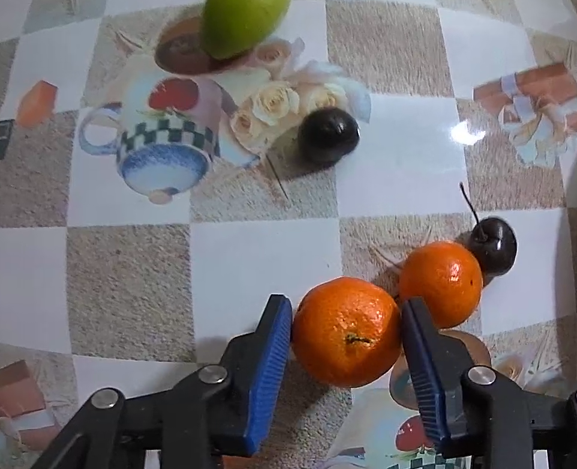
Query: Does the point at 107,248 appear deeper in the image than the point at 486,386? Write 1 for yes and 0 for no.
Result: 1
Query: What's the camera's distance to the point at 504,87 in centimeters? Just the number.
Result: 17
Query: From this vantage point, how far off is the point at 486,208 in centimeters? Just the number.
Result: 17
